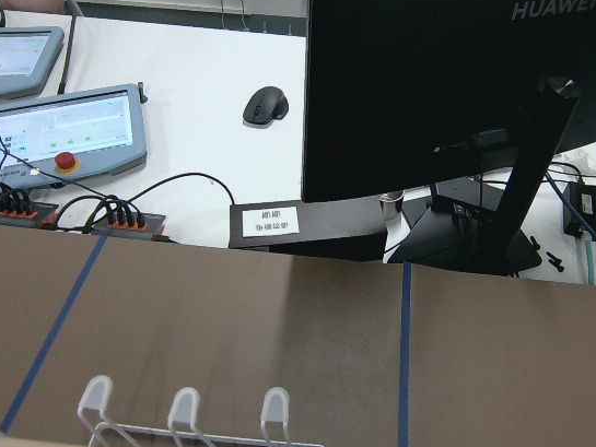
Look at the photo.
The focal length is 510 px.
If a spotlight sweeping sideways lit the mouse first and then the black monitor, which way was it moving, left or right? right
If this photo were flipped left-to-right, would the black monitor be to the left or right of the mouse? left
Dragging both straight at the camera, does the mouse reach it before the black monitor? no
